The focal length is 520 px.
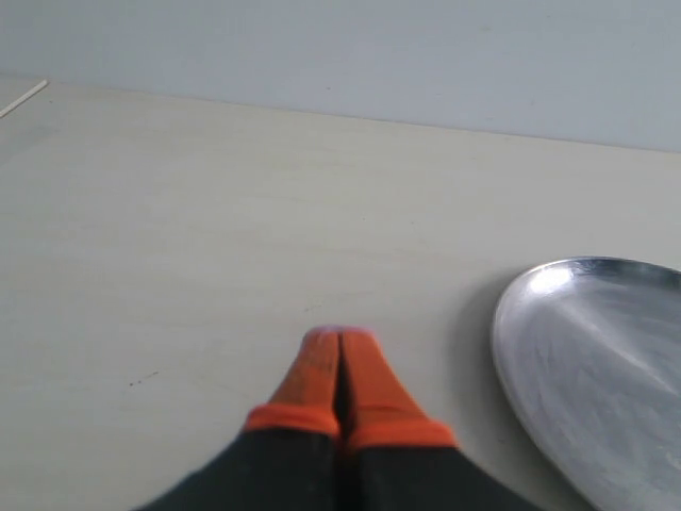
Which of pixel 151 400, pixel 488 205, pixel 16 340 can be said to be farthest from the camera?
pixel 488 205

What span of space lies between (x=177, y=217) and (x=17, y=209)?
128mm

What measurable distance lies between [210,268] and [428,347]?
0.173 m

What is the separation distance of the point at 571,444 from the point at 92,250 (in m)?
0.357

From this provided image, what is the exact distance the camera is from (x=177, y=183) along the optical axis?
1.631ft

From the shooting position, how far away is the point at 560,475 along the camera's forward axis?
290mm

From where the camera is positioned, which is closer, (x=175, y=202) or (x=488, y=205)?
(x=175, y=202)

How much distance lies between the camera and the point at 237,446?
0.072m

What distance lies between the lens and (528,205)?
52.9 centimetres

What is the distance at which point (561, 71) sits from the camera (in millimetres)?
625

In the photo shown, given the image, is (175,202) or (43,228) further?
(175,202)

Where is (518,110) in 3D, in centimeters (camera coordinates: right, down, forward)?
(22.4, -15.1, 65.5)

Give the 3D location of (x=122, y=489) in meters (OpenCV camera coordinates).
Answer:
(-0.107, 0.127, 0.262)

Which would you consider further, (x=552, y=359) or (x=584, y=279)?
(x=584, y=279)

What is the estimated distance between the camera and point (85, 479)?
10.41 inches

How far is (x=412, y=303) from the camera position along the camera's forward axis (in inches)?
15.46

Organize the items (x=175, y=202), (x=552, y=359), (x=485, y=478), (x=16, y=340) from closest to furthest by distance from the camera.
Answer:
(x=485, y=478)
(x=16, y=340)
(x=552, y=359)
(x=175, y=202)

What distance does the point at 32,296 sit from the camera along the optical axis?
0.362m

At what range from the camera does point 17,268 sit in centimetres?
38.2

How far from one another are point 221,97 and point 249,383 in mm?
443

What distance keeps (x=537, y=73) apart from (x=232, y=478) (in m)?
0.655

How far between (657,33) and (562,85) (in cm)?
10.9

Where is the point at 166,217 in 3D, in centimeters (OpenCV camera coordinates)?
(-14.8, -1.2, 45.1)
